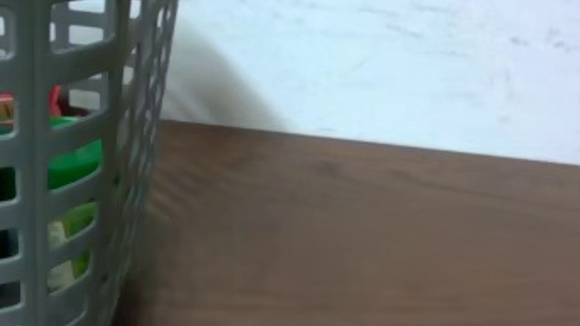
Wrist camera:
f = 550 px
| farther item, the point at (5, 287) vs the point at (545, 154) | The point at (545, 154). |
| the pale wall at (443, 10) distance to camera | 58.6 cm. |
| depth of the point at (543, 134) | 65.9 cm. |
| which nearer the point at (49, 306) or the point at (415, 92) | The point at (49, 306). |
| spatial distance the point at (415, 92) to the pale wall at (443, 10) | 8.8 cm. |
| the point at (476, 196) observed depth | 56.6 cm. |
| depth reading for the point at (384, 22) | 58.7 cm. |
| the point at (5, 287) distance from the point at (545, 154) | 63.0 cm. |
